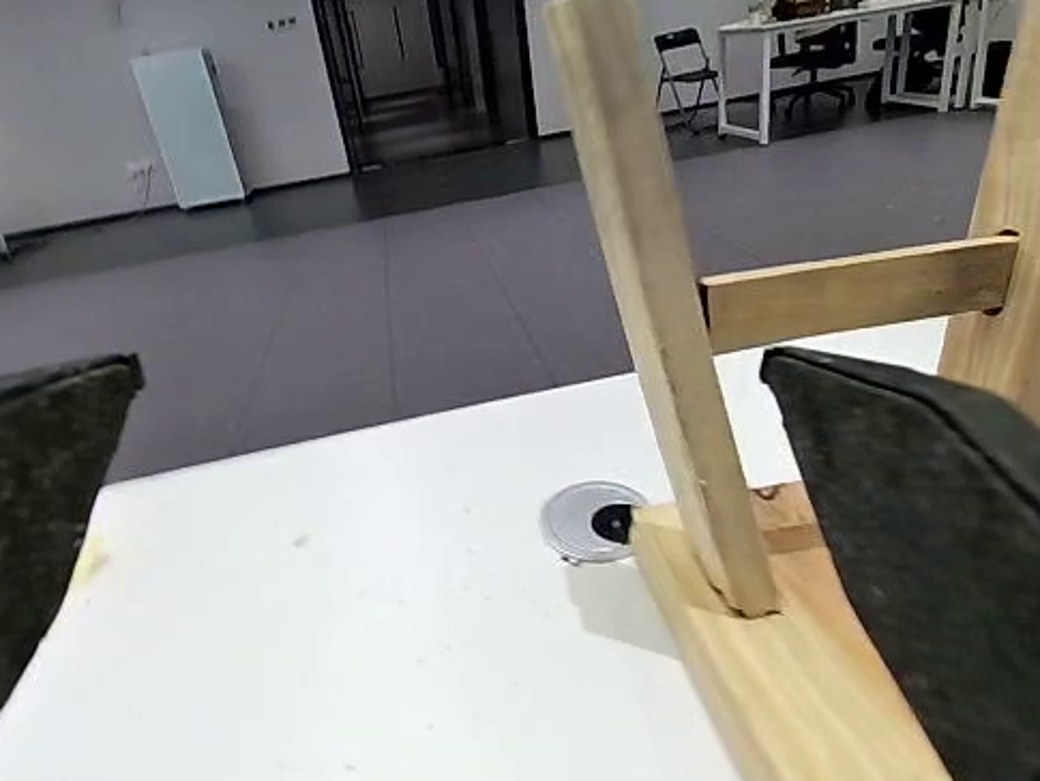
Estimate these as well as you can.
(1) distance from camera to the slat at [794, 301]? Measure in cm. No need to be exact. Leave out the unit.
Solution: 22
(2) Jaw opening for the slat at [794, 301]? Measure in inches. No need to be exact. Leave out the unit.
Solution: 1
